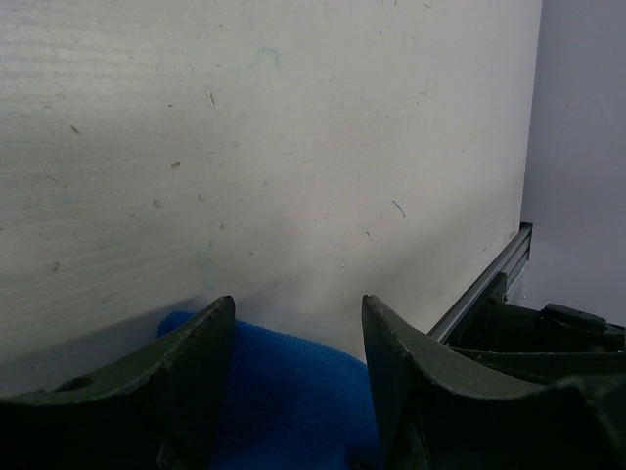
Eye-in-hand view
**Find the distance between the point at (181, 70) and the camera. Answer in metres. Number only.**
0.132

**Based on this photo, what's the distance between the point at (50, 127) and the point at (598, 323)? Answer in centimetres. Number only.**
47.9

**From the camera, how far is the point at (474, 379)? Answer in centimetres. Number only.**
7.1

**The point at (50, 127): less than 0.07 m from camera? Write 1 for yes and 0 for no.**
0

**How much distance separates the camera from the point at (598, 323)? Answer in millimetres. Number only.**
392

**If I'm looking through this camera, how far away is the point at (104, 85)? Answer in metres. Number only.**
0.113

